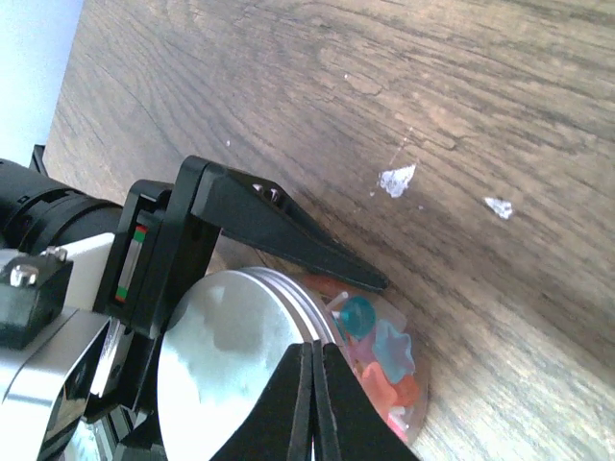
Question: quick check: the spot at (x=313, y=74) or the spot at (x=34, y=143) closer to cam?
Answer: the spot at (x=313, y=74)

Question: So how far is the spot at (x=247, y=56) from the spot at (x=110, y=302)?
Answer: approximately 166 millimeters

Question: distance camera the spot at (x=247, y=56)
Answer: approximately 231 millimeters

Question: I need to know: is the spot at (x=311, y=284) nearer the camera than the spot at (x=110, y=302) is? Return a boolean.
Answer: false

Question: From this vantage point, how far off is the spot at (x=572, y=306)?
Answer: approximately 114 millimeters

Question: how far apart the spot at (x=451, y=76) and the spot at (x=572, y=306)
Answer: approximately 92 millimeters

Question: Say the depth of the spot at (x=451, y=76).
Answer: approximately 145 millimeters

